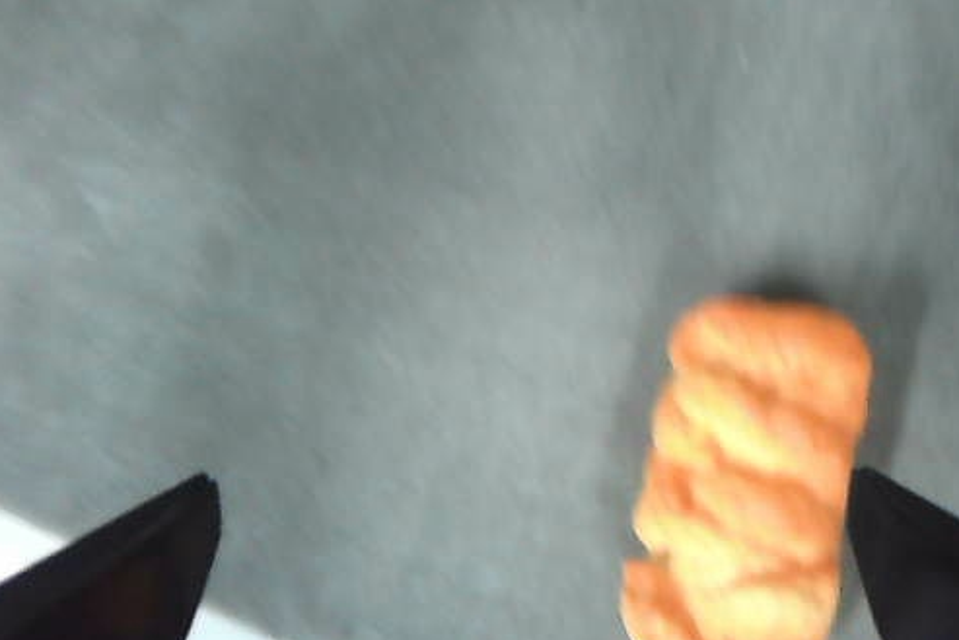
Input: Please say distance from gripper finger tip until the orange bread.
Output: Around 125 mm.
